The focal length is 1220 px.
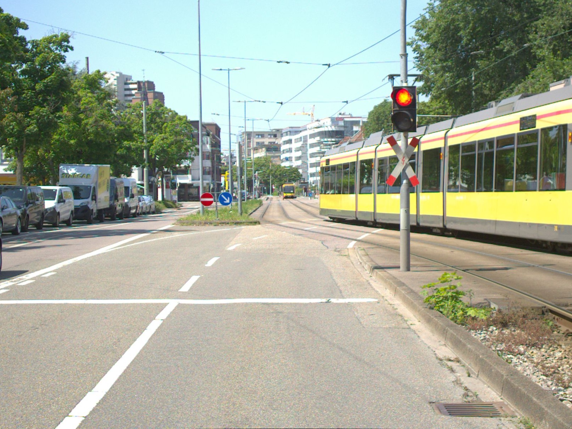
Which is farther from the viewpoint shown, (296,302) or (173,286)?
(173,286)

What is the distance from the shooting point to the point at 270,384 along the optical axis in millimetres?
9726

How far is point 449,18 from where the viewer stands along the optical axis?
64.0 meters

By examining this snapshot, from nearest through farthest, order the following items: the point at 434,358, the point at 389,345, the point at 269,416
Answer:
the point at 269,416 → the point at 434,358 → the point at 389,345

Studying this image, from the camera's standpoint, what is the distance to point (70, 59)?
203 feet

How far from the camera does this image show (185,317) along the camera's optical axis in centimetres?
1459

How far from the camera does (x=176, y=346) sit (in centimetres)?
1204

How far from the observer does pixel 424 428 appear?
317 inches

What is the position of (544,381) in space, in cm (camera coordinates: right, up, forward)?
(203, -131, 964)

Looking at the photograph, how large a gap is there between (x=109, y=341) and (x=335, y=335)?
2395 millimetres

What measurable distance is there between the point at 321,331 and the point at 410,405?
14.7 ft

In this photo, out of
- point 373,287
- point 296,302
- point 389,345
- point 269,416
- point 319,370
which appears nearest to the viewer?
point 269,416

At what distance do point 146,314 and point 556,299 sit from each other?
5.08 metres

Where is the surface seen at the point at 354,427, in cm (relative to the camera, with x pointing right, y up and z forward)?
(45, -138, 796)

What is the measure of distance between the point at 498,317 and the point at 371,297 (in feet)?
13.0

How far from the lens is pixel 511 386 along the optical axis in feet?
29.8

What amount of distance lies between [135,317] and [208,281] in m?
5.43

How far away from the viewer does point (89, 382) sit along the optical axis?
9.75 m

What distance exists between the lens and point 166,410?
27.8 ft

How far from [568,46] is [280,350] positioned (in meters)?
50.1

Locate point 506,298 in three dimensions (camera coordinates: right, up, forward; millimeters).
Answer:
(2762, -1046, 15381)

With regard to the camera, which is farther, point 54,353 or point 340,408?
point 54,353

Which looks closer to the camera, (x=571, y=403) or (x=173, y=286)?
(x=571, y=403)
